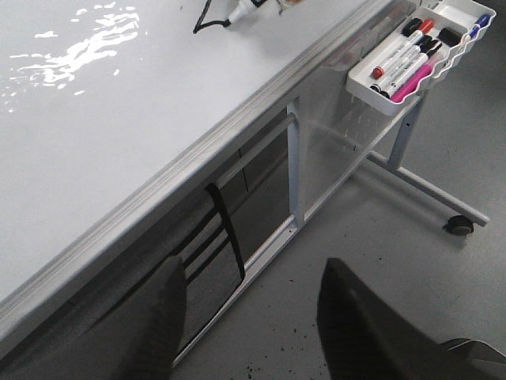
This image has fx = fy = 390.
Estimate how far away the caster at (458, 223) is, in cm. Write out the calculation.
Real span: about 5.6 cm
Edges: (458, 215), (458, 235)
Span in pixels = 235 - 215 = 20 px
Distance from the camera = focal length * real span / span in pixels = 390 * 5.6 / 20 = 109.2 cm
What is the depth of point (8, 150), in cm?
23.9
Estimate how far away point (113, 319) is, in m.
0.08
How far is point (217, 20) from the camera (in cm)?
30.4
